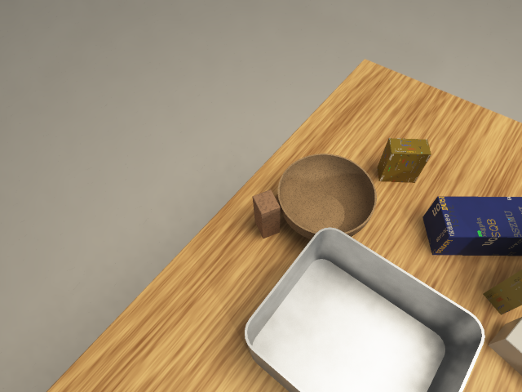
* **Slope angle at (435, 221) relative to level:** 90°
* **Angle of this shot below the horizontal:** 57°
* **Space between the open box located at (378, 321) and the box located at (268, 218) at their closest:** 63 millimetres
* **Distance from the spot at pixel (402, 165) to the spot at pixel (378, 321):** 225 millimetres
